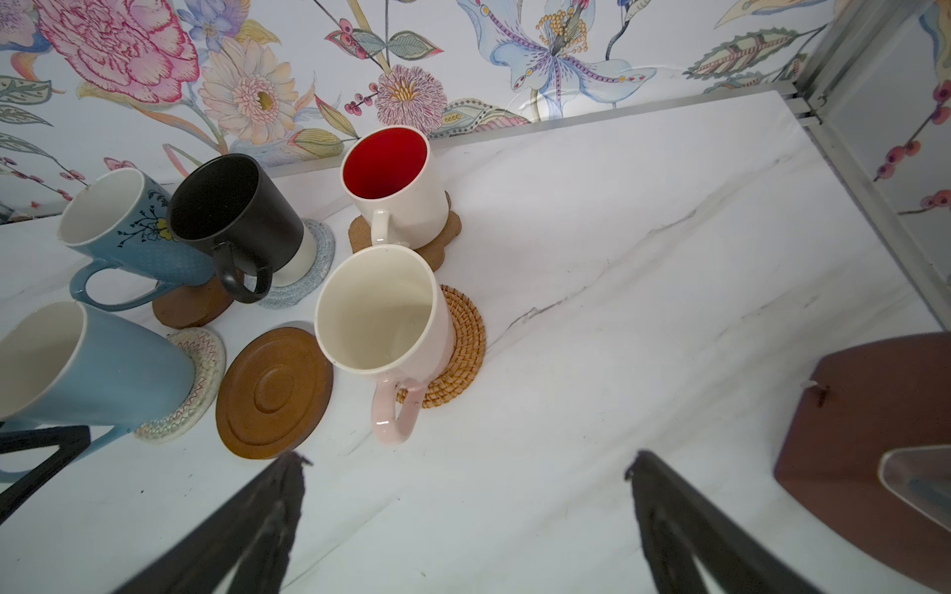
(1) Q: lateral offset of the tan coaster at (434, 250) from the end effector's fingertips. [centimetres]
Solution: Left: 3.4 centimeters
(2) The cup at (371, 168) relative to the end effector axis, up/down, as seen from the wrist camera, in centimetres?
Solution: Up: 3.7 centimeters
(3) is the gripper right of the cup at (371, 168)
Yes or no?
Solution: Yes
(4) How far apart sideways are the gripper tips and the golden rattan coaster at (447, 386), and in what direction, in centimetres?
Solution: Left: 1.7 centimeters
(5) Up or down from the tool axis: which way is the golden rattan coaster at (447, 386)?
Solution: Down
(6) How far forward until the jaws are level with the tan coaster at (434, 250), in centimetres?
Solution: 25.8 centimeters
